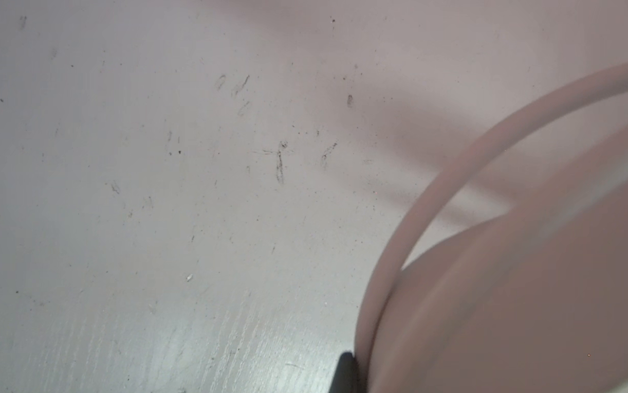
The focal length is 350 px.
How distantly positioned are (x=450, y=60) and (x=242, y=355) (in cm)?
20.4

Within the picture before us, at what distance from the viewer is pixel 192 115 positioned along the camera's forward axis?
0.20 meters

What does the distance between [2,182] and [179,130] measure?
0.09 m

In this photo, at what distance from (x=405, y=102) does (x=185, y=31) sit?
0.404 ft

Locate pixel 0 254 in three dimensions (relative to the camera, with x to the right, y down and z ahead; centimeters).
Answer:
(-16.1, 2.8, 20.8)

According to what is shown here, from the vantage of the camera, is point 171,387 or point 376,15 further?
point 171,387

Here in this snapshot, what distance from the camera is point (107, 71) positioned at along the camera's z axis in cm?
19.2

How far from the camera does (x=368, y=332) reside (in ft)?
0.30

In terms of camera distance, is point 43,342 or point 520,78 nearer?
point 520,78

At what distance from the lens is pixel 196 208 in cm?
20.4

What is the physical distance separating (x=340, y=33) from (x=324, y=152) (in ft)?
0.20

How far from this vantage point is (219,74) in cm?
19.2

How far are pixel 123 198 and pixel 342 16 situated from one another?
0.15m

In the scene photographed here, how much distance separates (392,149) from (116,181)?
151 millimetres

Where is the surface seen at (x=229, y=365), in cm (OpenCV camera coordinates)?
(-4.8, 9.3, 22.0)

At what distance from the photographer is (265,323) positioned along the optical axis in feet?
0.71

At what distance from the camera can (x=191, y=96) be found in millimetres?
194

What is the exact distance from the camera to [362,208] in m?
0.20

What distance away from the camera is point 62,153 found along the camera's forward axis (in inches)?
7.84

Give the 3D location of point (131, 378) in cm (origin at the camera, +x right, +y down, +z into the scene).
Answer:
(-10.2, 9.7, 22.1)
